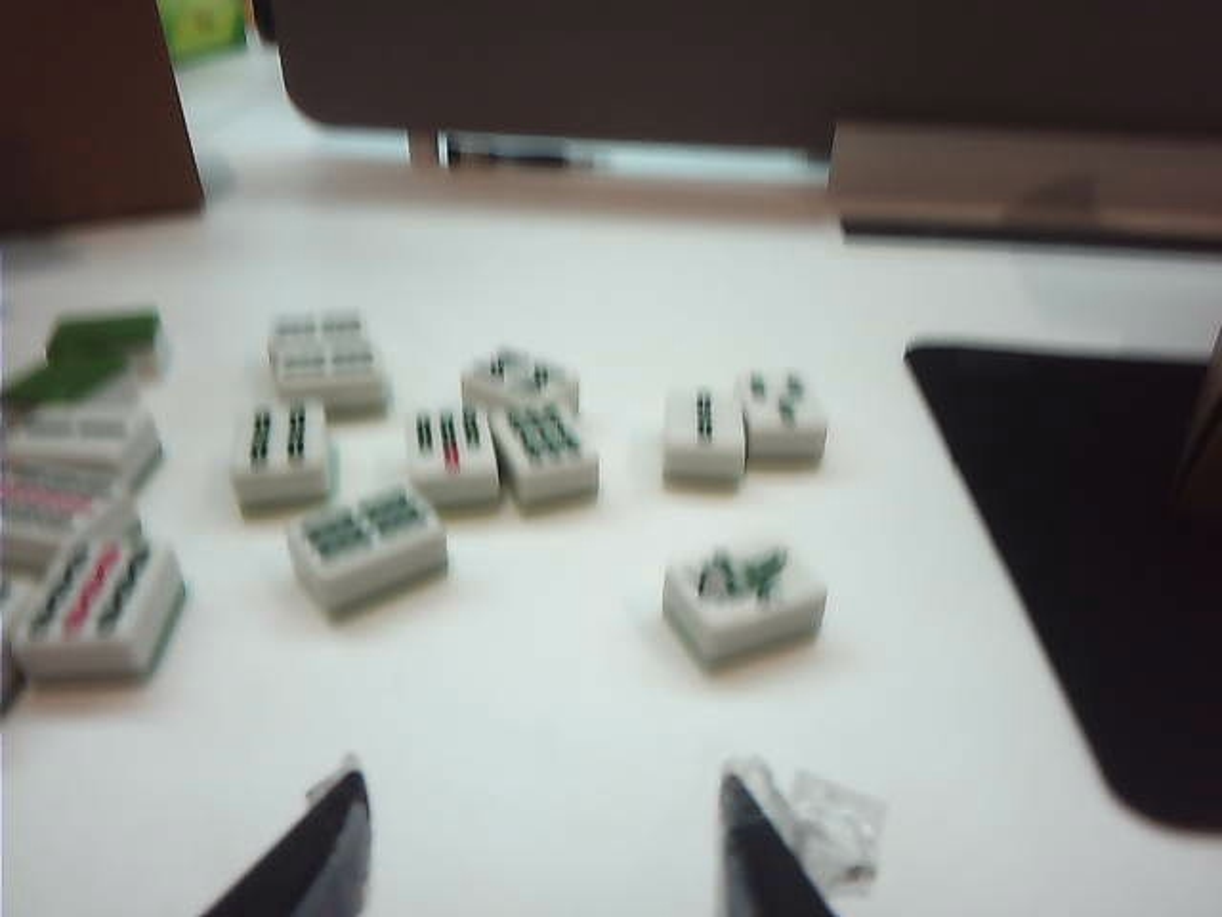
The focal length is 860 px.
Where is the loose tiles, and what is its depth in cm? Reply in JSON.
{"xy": [438, 470], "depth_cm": 31.6}
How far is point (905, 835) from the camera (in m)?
0.226
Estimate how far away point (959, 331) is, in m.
0.482
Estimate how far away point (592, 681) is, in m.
0.265
